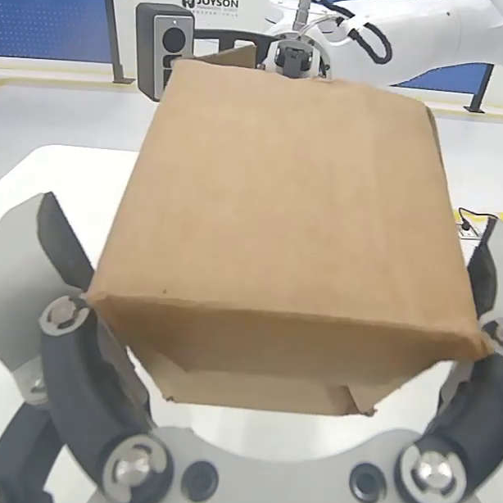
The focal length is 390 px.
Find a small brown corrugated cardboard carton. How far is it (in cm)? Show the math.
Position in the image: (283, 260)
Endpoints: (114, 220), (465, 271)
Apparent span = √((465 − 114)² + (271 − 220)²) = 355 px
True span ≈ 7.8 cm
Depth = focal length × true span / apparent span = 390 × 7.8 / 355 = 8.6 cm
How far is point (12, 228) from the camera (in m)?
0.090
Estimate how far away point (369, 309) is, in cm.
7.7
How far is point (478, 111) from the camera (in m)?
3.307
